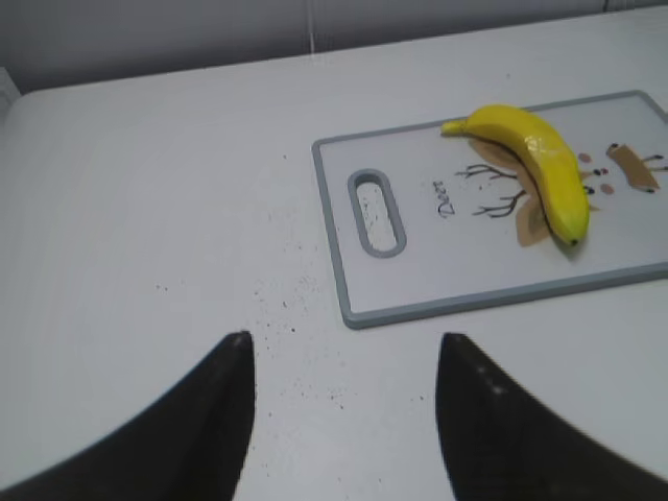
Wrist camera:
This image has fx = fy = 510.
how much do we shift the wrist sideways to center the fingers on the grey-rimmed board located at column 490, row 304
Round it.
right: 12 centimeters
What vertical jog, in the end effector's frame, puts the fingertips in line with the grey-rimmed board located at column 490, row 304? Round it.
down: 12 centimeters
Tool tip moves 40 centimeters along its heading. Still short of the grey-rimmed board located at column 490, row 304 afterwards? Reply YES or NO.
NO
